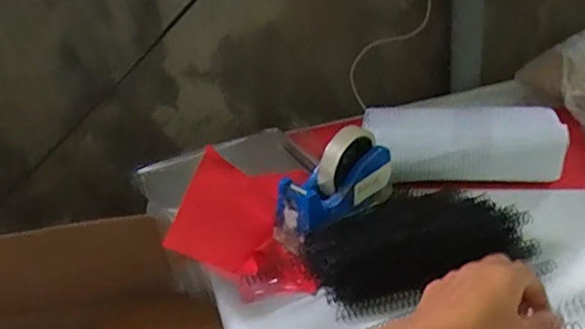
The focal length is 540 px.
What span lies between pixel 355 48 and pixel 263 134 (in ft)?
0.861

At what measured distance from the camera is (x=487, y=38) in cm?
107.7

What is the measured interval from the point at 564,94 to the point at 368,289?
0.486 metres

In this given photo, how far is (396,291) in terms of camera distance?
1.749 feet

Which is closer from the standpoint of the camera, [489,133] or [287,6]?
[489,133]

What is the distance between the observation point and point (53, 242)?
0.638 m

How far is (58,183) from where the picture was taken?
0.945 m

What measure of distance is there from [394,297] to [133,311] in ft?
1.304

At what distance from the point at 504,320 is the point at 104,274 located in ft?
1.678

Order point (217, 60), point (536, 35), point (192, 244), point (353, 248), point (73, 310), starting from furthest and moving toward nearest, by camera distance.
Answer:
point (536, 35) → point (217, 60) → point (73, 310) → point (192, 244) → point (353, 248)

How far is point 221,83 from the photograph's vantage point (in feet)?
3.178

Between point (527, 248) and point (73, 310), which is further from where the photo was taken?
point (73, 310)

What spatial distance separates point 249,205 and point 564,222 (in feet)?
1.223

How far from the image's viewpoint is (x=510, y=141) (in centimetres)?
67.0

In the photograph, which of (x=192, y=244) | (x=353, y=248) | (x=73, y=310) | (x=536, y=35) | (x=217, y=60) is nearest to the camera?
(x=353, y=248)

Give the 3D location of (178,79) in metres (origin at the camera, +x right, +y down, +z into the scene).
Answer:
(-0.197, -0.146, 0.932)

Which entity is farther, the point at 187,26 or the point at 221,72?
the point at 221,72

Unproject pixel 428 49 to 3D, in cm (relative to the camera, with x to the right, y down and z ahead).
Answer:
(27.2, -22.9, 107.5)

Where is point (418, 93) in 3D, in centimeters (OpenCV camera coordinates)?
(26.1, -14.7, 111.8)

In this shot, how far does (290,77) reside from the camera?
1000 mm

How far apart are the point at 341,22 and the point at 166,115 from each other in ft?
1.188

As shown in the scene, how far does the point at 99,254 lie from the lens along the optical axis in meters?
0.669

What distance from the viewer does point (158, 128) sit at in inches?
39.13
